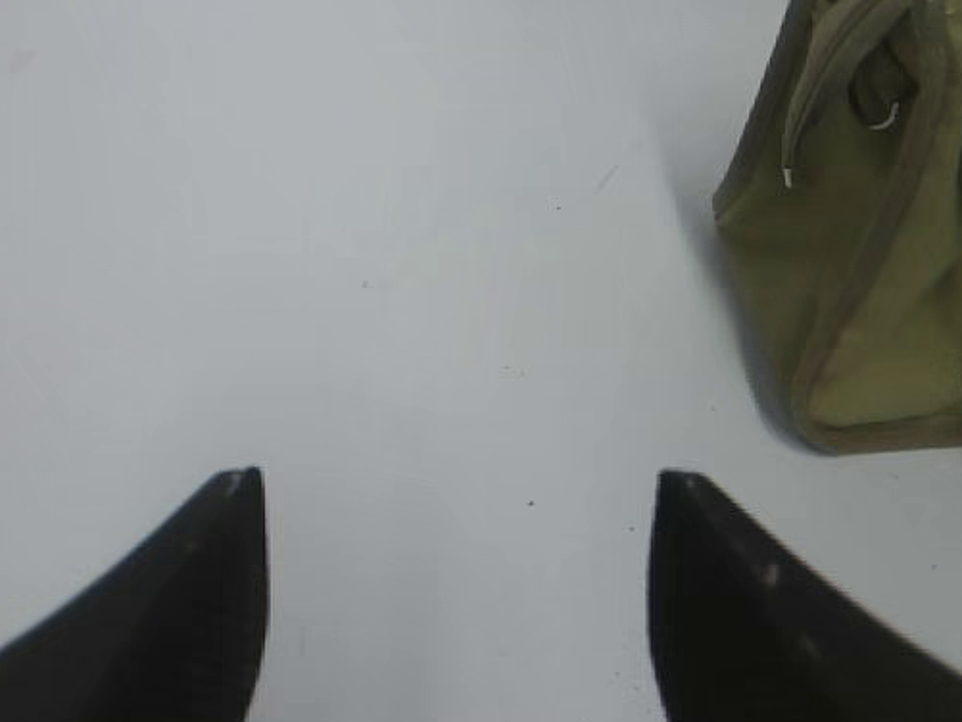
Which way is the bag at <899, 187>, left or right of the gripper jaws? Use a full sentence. Relative to the end effector, the bag at <899, 187> falls on the right.
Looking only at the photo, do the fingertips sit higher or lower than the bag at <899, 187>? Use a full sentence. The fingertips are lower in the photo.
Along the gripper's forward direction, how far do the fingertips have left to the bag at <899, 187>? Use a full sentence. The forward offset of the bag at <899, 187> from the gripper's fingertips along the gripper's axis is 0.237 m.
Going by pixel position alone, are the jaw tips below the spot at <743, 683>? No.
